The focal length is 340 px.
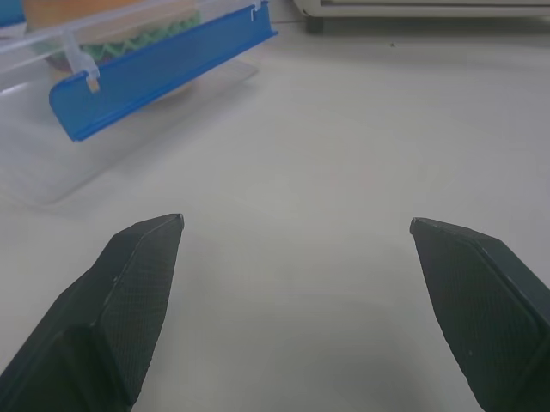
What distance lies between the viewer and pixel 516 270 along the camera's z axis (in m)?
0.065

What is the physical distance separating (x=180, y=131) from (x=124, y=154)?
35 mm

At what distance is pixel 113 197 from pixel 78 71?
57 mm

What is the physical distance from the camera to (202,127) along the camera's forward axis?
20.4cm

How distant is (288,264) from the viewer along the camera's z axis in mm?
126

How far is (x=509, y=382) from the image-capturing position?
61 millimetres

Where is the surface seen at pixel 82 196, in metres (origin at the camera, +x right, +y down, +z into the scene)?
(-0.090, -0.005, 0.158)

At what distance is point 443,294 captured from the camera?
82mm

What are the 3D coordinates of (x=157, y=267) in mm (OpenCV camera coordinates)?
(-28, 14, 80)

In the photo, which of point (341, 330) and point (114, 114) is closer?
point (341, 330)

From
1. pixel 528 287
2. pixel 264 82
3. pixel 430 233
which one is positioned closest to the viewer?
pixel 528 287

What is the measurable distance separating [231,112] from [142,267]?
0.163 m

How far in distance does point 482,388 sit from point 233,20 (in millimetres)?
209

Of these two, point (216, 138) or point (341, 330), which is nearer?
point (341, 330)

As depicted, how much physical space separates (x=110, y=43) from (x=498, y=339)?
7.29 inches

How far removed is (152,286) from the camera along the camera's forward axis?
0.252 ft

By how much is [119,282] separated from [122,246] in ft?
0.034

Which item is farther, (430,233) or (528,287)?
(430,233)

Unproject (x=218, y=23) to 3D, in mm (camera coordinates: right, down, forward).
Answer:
(-32, -106, 192)

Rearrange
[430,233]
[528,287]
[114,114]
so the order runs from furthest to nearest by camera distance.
1. [114,114]
2. [430,233]
3. [528,287]

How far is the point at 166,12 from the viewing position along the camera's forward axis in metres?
0.178

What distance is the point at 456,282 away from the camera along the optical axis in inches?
3.03

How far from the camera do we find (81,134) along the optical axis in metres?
0.145
